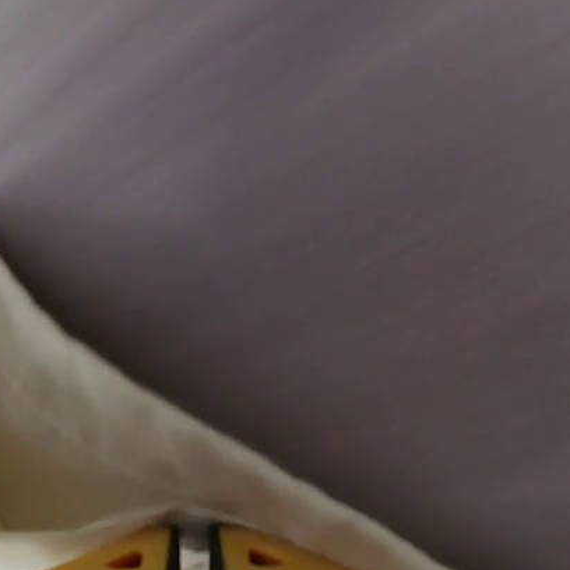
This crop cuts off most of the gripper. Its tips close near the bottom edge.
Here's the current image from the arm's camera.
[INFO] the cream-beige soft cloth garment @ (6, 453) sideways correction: 4.6cm to the left
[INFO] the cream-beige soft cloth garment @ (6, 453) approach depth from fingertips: 2.6cm
